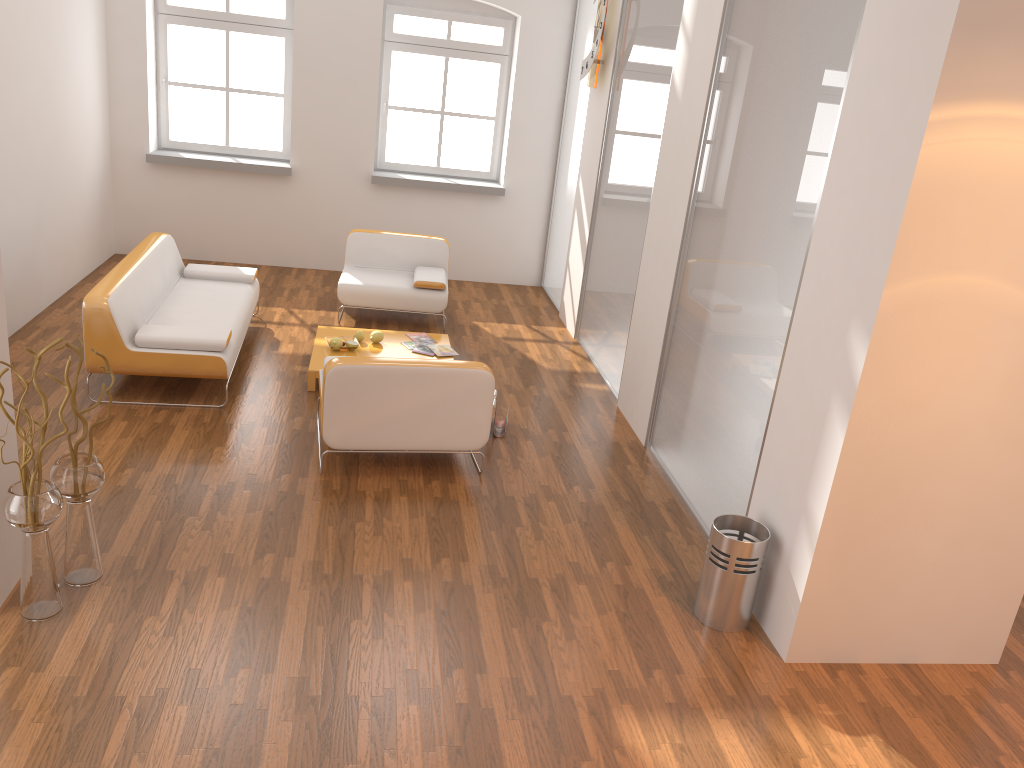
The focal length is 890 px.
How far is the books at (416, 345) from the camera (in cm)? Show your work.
Edge pixels: (404, 345), (437, 343)
Physical size: about 24.7 cm
Size in pixels = sqrt((437 - 404)^2 + (345 - 343)^2) = 33 px
Distance = focal length * physical size / size in pixels = 890 * 24.7 / 33 = 666.2 cm
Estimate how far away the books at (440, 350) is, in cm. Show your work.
Edge pixels: (426, 346), (458, 355)
Physical size: about 24.3 cm
Size in pixels = sqrt((458 - 426)^2 + (355 - 346)^2) = 33 px
Distance = focal length * physical size / size in pixels = 890 * 24.3 / 33 = 655.4 cm
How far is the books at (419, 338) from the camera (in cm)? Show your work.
Edge pixels: (406, 336), (433, 339)
Physical size: about 20.7 cm
Size in pixels = sqrt((433 - 406)^2 + (339 - 336)^2) = 27 px
Distance = focal length * physical size / size in pixels = 890 * 20.7 / 27 = 682.3 cm
